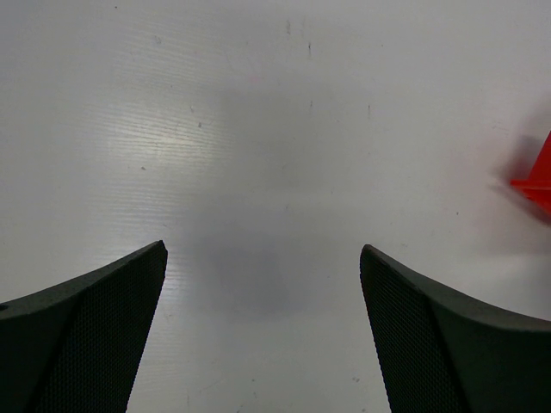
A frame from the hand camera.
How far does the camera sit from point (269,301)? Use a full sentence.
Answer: Point (269,301) has a depth from the camera of 346 mm.
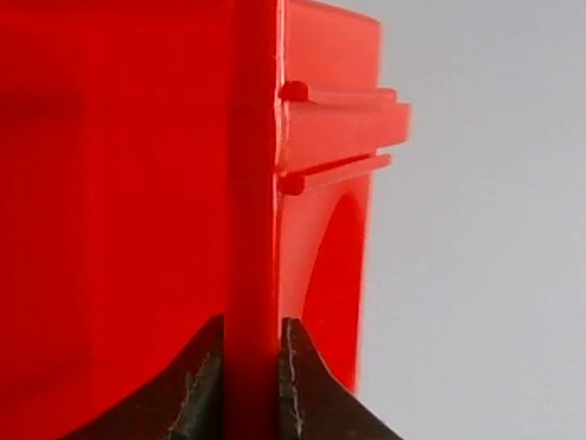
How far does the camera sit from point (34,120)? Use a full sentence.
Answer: Point (34,120) has a depth from the camera of 196 mm.
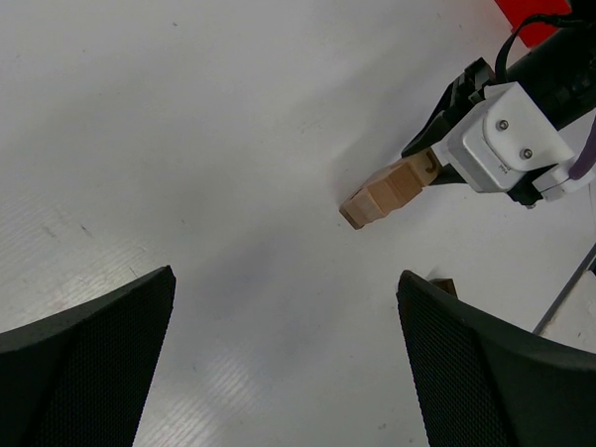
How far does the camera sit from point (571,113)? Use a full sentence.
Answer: Point (571,113) has a depth from the camera of 250 mm.
